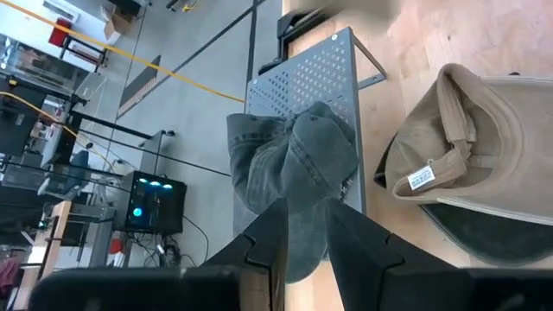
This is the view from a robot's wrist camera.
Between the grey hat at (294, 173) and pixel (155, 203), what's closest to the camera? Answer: The grey hat at (294, 173).
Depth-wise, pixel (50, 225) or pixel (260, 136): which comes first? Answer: Pixel (260, 136).
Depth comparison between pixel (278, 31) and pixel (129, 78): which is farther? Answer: Pixel (129, 78).
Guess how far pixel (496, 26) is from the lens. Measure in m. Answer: 0.40 meters.
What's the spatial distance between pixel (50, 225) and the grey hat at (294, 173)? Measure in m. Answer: 2.46 meters.
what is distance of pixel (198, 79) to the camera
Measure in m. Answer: 2.87 meters.
